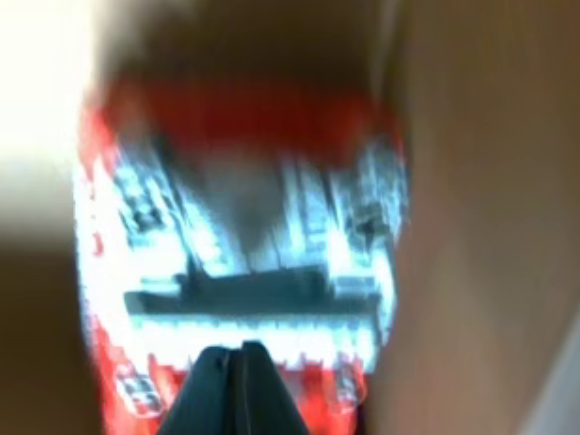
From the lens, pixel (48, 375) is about 7.8 in away.
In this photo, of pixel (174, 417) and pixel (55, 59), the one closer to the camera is pixel (174, 417).
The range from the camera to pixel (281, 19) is 5.8 in.
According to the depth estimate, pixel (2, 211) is 6.4 in from the camera.
